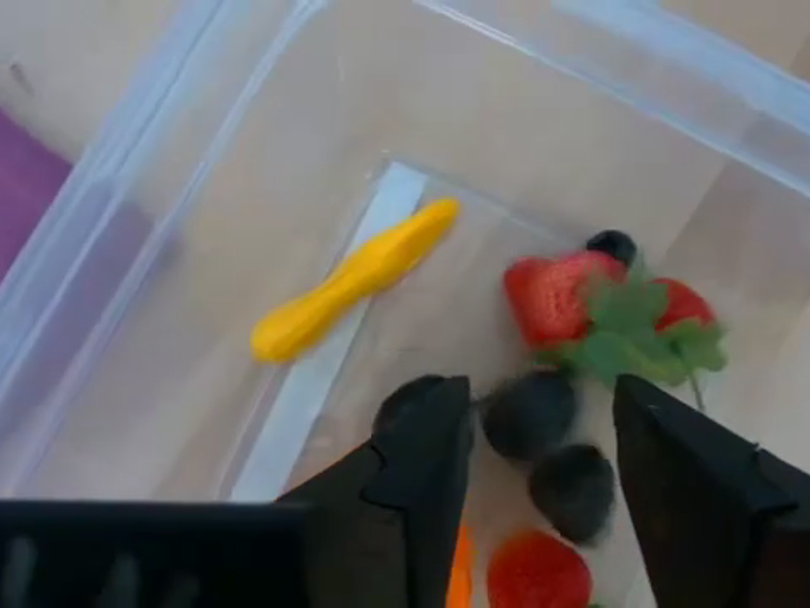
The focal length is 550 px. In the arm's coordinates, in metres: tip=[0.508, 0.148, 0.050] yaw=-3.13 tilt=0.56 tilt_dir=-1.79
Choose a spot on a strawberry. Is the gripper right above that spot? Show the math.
Strawberry: at (537, 571)
Spot straight below the gripper: (509, 407)
Gap right in the picture ≈ 0.008 m
Gap up in the picture ≈ -0.040 m
Picture right, in the arm's axes = (cos(yaw), sin(yaw)) = (cos(-3.13), sin(-3.13)) = (-1.000, -0.012)
Picture up, in the arm's axes = (-sin(yaw), cos(yaw)) = (0.012, -1.000)
Move = gap right × picture right + gap up × picture up = 0.008 × (-1.000, -0.012) + (-0.040) × (0.012, -1.000) = (-0.008, 0.040) m
New position = tip + move = (0.508, 0.148) + (-0.008, 0.040) = (0.500, 0.188) m
Length of the move = √((-0.008)² + 0.040²) = 0.041 m
Lined up (within 0.02 m)? 0.041 ≥ 0.02, so no
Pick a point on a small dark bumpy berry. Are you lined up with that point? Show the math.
Small dark bumpy berry: at (571, 480)
Spot straight below the gripper: (509, 407)
Gap right in the picture ≈ 0.015 m
Gap up in the picture ≈ -0.017 m
Picture right, in the arm's axes = (cos(yaw), sin(yaw)) = (cos(-3.13), sin(-3.13)) = (-1.000, -0.012)
Picture up, in the arm's axes = (-sin(yaw), cos(yaw)) = (0.012, -1.000)
Move = gap right × picture right + gap up × picture up = 0.015 × (-1.000, -0.012) + (-0.017) × (0.012, -1.000) = (-0.015, 0.017) m
New position = tip + move = (0.508, 0.148) + (-0.015, 0.017) = (0.493, 0.165) m
Length of the move = √((-0.015)² + 0.017²) = 0.023 m
Lined up (within 0.02 m)? 0.023 ≥ 0.02, so no
